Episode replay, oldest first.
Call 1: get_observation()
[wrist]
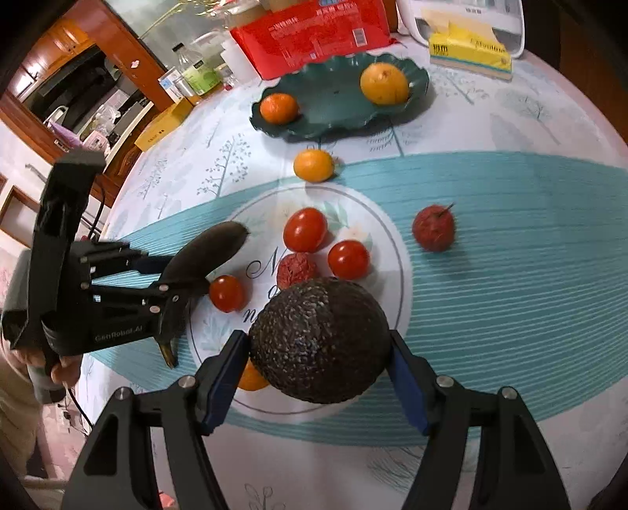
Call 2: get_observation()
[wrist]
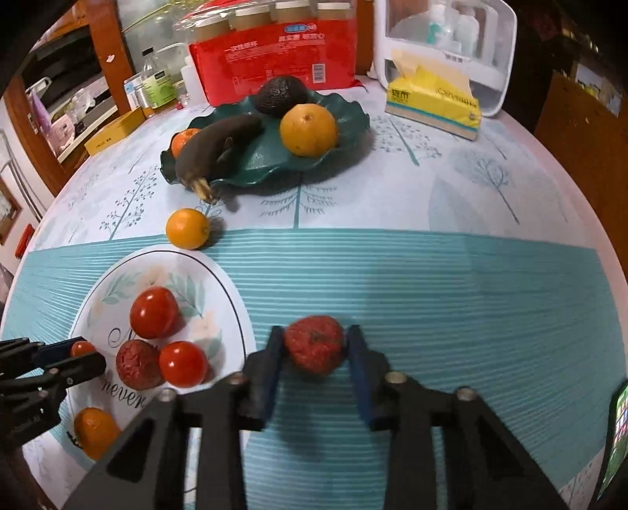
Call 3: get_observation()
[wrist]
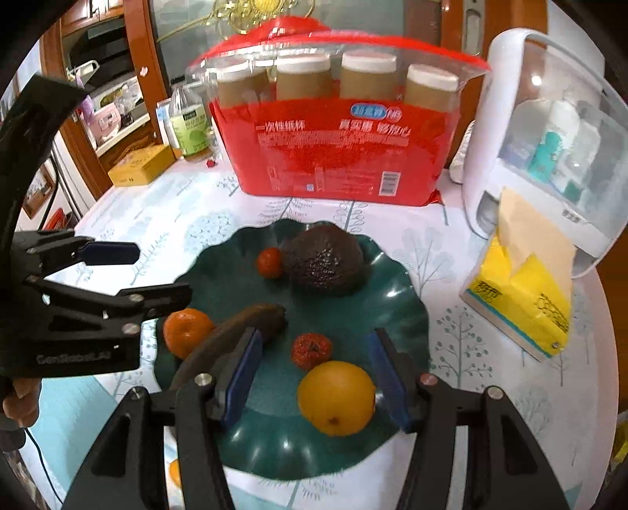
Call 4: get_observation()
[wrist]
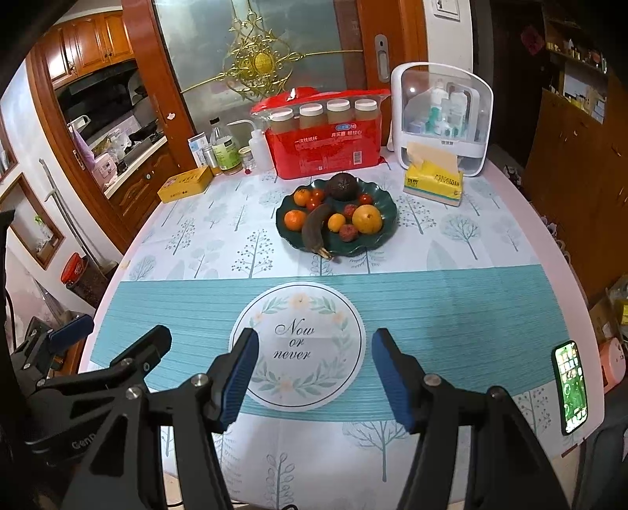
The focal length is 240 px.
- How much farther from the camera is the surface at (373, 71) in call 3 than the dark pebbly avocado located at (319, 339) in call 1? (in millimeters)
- 70 millimetres.
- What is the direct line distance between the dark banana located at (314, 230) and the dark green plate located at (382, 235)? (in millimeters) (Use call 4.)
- 132 millimetres.
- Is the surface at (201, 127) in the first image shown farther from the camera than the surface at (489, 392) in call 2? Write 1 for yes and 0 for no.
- 1
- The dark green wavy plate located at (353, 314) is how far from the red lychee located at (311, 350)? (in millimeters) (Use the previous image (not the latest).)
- 59 millimetres.
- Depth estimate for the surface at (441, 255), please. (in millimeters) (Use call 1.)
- 149 millimetres.
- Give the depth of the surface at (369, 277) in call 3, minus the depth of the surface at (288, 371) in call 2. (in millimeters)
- 97 millimetres.
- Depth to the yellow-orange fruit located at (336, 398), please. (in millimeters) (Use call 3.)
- 127 millimetres.
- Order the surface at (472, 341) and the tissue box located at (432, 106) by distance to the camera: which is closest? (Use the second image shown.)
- The surface at (472, 341).
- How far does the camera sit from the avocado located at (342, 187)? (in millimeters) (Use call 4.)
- 475 millimetres.
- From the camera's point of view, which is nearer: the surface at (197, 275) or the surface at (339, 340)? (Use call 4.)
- The surface at (339, 340).
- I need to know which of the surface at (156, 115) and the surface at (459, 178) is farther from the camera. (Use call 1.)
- The surface at (156, 115).
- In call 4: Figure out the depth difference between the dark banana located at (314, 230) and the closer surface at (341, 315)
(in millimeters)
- 54 millimetres.
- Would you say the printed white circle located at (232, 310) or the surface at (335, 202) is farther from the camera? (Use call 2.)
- The surface at (335, 202).
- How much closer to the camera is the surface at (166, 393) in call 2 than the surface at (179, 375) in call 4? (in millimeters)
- 252 millimetres.
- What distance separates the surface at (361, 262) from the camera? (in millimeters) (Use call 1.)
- 150 millimetres.
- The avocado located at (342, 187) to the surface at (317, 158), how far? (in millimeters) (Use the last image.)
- 145 millimetres.
